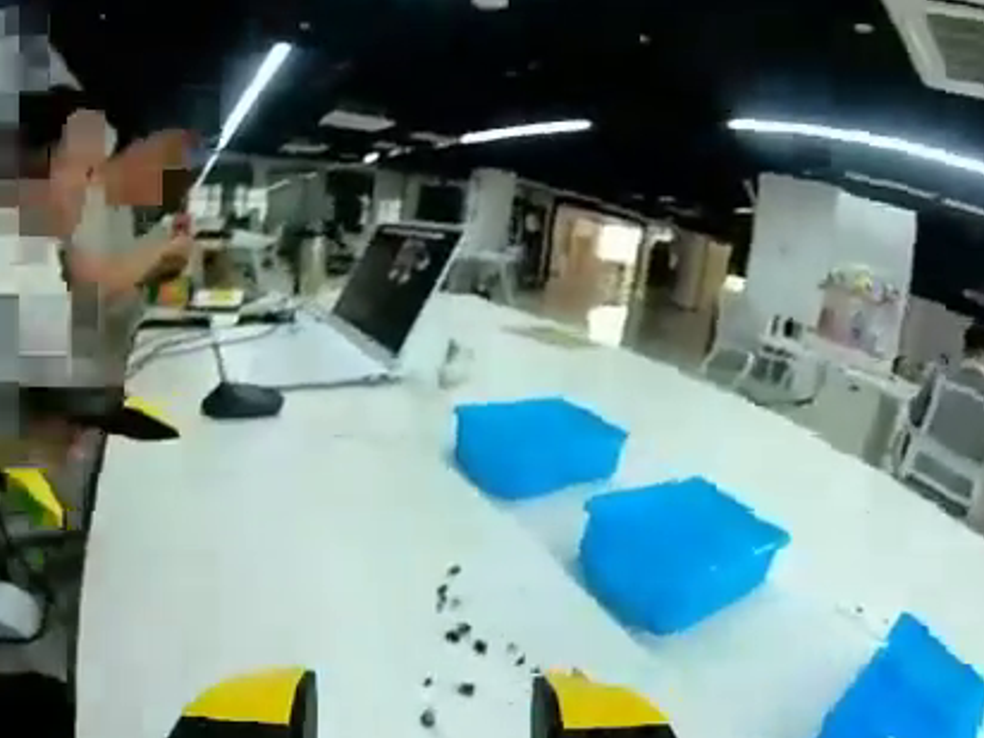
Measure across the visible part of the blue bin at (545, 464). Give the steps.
True size ≈ 17.7 cm
Opposite edges: (454, 449), (619, 449)
Size in the image = 619 − 454 = 165 px
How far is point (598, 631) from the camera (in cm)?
31.3
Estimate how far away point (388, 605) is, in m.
0.322
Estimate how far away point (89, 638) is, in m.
0.242
